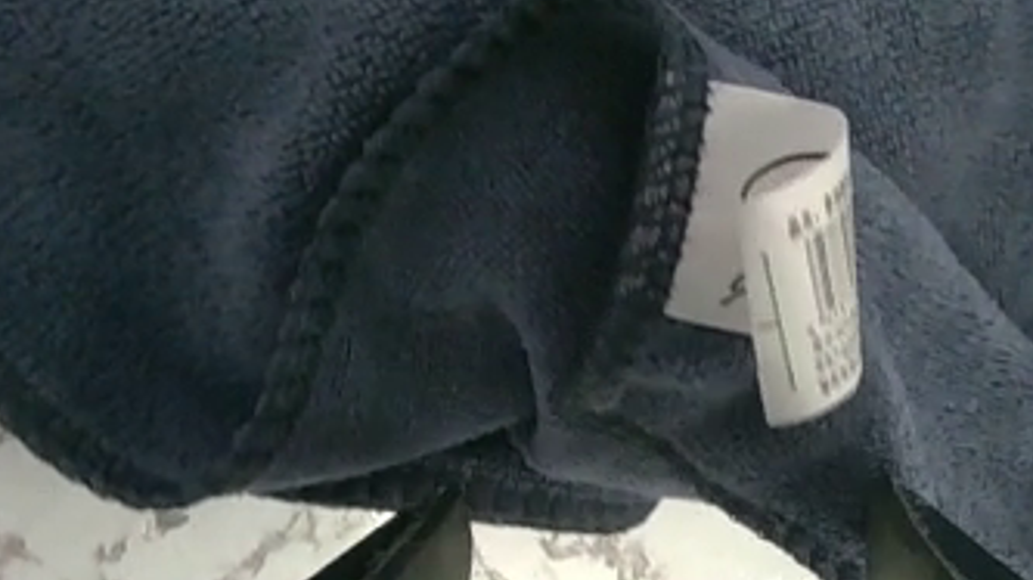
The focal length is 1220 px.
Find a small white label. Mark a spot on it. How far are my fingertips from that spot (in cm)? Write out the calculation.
Where the fingertips would meet: at (662, 522), depth ~ 14.9 cm
Small white label: at (770, 240), depth ~ 11.0 cm
Ahead = object depth - fingertip depth = 11.0 - 14.9 = -3.9 cm
Right of the fingertips ~ 1.0 cm
Down from the fingertips ~ -3.0 cm
Distance = sqrt(ahead**2 + right**2 + down**2) = sqrt((-3.9)**2 + 1.0**2 + (-3.0)**2) = 5.0 cm
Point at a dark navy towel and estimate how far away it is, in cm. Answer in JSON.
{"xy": [228, 10], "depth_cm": 13.0}
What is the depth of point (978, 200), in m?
0.175
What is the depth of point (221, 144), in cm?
13.4
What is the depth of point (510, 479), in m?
0.163
